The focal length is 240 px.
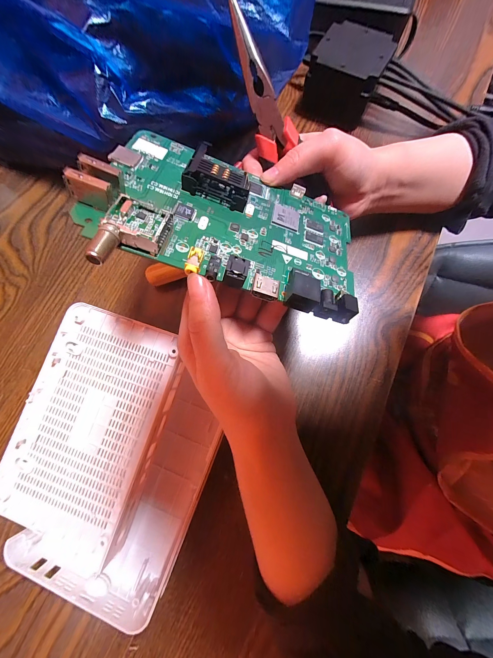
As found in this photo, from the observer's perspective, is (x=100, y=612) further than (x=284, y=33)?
No

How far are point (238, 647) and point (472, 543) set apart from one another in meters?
0.28

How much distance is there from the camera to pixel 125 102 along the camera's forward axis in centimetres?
20.2

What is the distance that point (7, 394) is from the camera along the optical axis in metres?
0.22

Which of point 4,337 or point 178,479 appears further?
point 4,337

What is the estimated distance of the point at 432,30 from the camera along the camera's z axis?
31.6cm

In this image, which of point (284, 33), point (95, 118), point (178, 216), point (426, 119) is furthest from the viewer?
point (426, 119)

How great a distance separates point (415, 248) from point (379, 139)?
15.2 centimetres

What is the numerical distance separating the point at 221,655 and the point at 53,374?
24.9cm

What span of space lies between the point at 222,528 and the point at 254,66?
14.21 inches

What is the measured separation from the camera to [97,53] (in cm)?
18.3

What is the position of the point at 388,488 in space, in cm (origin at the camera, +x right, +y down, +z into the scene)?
(18.1, 20.4, 30.4)

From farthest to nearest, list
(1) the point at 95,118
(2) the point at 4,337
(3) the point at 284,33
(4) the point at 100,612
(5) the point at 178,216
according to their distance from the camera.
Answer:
(2) the point at 4,337
(1) the point at 95,118
(3) the point at 284,33
(4) the point at 100,612
(5) the point at 178,216

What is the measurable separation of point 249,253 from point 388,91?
0.28 meters

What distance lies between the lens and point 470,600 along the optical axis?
1.170 ft

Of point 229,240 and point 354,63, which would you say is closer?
point 229,240

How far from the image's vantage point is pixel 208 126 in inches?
9.87

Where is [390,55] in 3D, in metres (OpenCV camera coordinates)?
(0.151, -0.288, 0.251)

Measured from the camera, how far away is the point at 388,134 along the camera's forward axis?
288 mm

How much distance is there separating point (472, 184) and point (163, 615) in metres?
0.44

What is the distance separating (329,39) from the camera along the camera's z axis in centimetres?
25.7

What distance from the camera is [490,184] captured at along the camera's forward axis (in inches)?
8.28

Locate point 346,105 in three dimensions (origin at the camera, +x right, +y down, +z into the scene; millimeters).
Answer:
(115, -256, 273)
